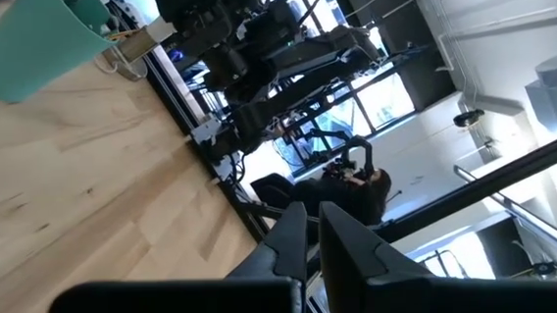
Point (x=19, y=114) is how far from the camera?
The distance from the camera to point (x=19, y=114) comes out to 34.0 centimeters.
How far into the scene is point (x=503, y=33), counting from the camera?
Point (x=503, y=33) is at a depth of 326.0 centimeters.
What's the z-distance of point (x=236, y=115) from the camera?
Point (x=236, y=115) sits 66.7 centimeters from the camera.
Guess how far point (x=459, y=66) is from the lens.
From where the picture was taken, point (x=459, y=66) is about 423.7 centimeters away.
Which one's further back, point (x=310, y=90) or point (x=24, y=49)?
In this photo, of point (x=310, y=90) and point (x=24, y=49), the more distant one is point (x=310, y=90).
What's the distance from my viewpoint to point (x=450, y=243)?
The depth of point (x=450, y=243) is 447.0 centimeters.
